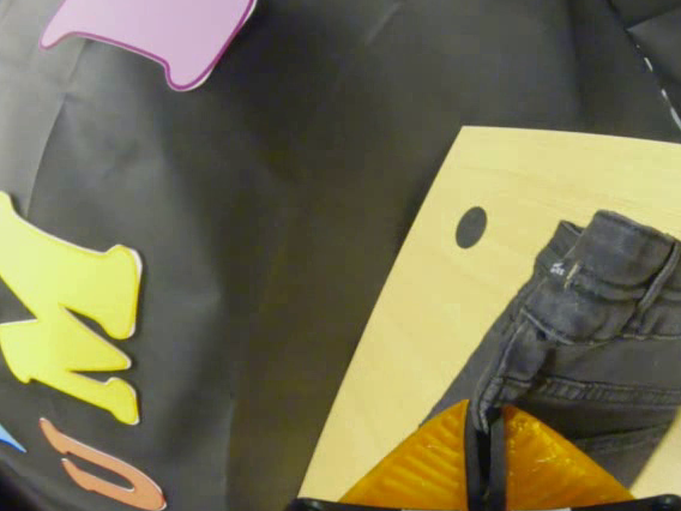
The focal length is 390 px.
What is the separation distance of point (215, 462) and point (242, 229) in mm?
511

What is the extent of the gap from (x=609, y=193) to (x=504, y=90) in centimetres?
35.3

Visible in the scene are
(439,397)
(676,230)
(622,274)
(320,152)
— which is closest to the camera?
(622,274)

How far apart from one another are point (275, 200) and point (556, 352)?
0.45 metres

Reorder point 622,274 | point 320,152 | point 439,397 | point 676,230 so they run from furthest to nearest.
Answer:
point 320,152, point 439,397, point 676,230, point 622,274

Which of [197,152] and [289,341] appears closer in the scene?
[197,152]

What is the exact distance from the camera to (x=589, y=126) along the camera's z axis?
0.56 metres

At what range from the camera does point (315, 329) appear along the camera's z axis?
0.61 m

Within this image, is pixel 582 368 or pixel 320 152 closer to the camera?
pixel 582 368

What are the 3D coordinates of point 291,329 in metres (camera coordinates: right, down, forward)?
(-0.081, 0.127, 0.592)

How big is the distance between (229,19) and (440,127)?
370 mm

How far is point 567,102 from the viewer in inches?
20.89

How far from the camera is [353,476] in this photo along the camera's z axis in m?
0.54

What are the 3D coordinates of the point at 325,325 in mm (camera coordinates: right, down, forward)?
(-28, 125, 611)

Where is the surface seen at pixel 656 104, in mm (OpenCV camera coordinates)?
(666, -397, 578)

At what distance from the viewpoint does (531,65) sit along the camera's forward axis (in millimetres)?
500

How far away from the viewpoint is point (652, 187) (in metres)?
0.23

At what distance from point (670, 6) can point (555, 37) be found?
272mm

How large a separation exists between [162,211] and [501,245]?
42.5 centimetres

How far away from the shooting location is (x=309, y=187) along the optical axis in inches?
20.63

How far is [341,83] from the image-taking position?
0.49m

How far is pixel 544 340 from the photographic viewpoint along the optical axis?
122 millimetres

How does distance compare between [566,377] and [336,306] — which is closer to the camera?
[566,377]
